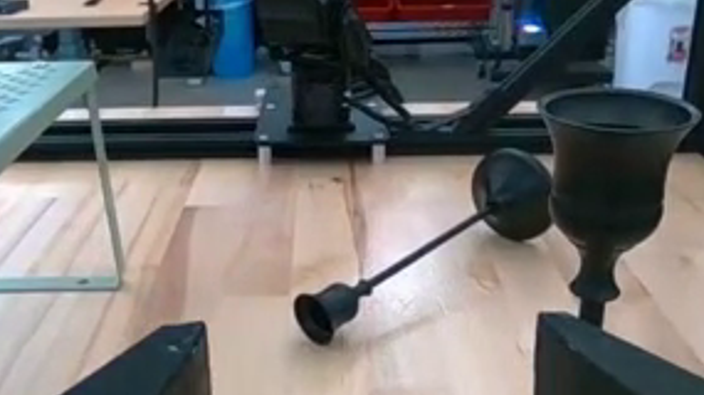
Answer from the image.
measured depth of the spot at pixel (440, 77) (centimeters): 387
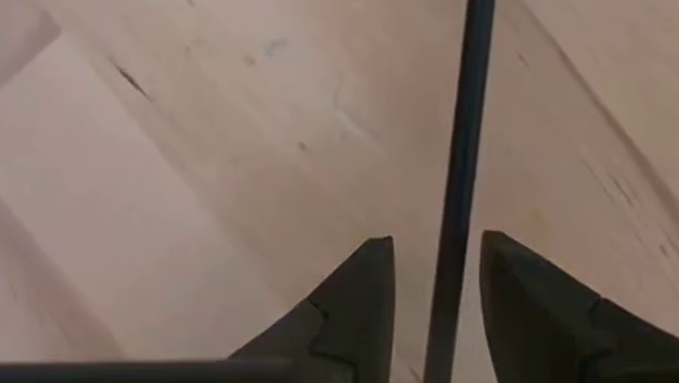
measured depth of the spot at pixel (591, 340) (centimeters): 6
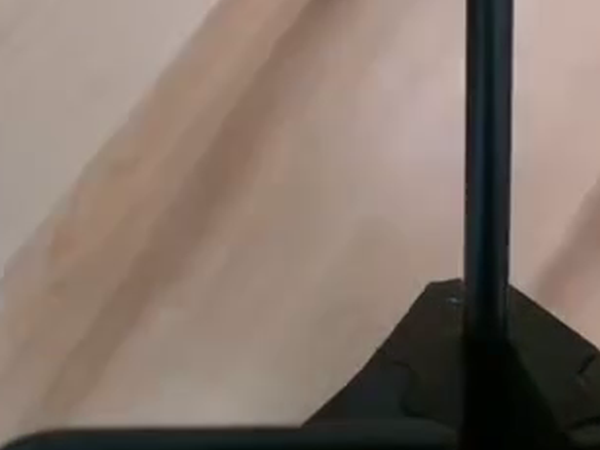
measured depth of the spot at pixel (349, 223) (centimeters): 13
